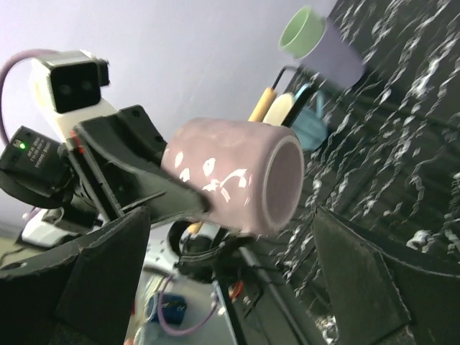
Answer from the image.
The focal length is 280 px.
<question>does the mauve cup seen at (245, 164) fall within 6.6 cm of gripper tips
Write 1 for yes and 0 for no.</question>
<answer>1</answer>
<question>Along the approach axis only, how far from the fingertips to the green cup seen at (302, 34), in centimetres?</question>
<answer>41.0 cm</answer>
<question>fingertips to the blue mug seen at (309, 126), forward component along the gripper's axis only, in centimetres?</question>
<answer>32.9 cm</answer>
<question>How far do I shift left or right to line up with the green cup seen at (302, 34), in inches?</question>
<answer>right 4.8 in</answer>
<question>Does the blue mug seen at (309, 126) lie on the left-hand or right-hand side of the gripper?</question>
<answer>right</answer>
